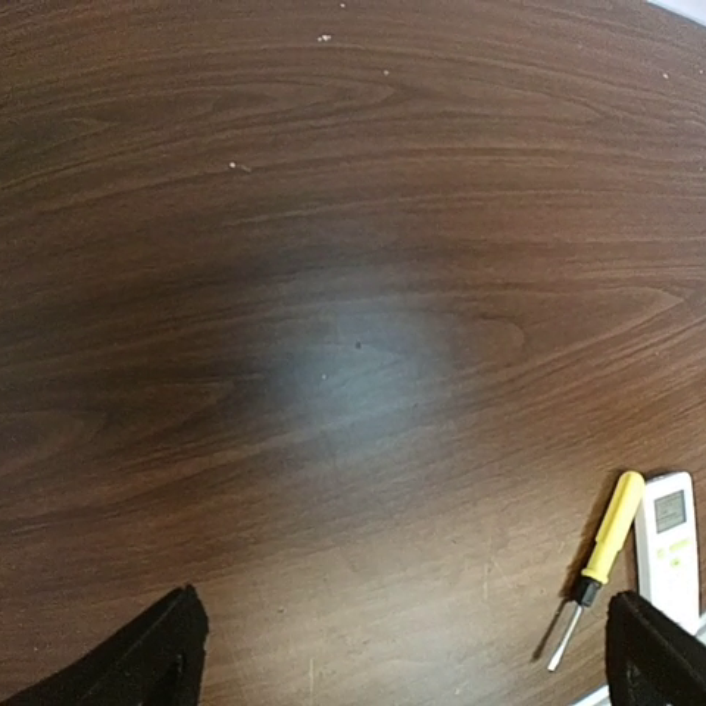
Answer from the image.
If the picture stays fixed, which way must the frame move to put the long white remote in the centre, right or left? right
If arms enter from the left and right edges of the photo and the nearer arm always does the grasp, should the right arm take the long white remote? yes
